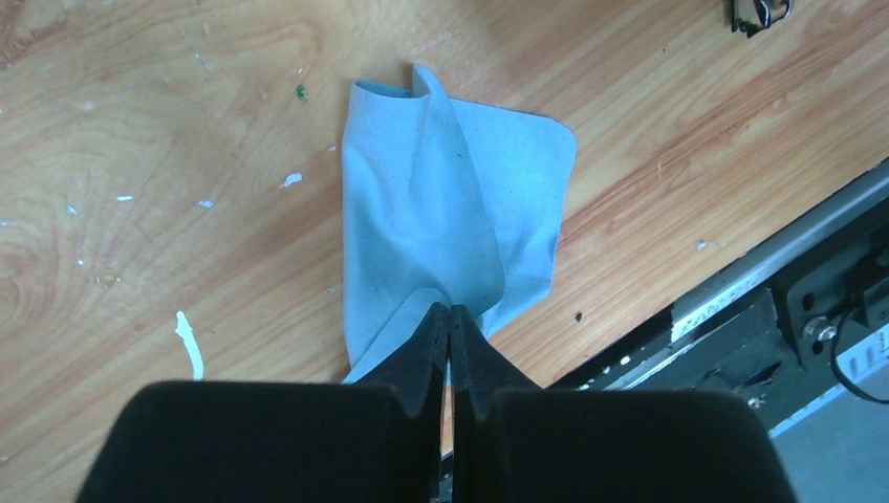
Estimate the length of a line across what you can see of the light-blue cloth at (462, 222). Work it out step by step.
Actual size ≈ 7.6 cm
Edges: (344, 224), (560, 222)
Size in the image = √((560 − 344)² + (224 − 222)²) = 216 px
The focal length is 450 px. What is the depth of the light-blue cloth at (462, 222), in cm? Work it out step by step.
Distance = focal length × actual size / size in the image = 450 × 7.6 / 216 = 15.8 cm
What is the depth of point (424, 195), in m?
0.143
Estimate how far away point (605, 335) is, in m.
0.198
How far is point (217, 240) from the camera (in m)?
0.140
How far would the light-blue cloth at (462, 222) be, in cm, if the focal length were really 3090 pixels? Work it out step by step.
Distance = focal length × actual size / size in the image = 3090 × 7.6 / 216 = 108.7 cm
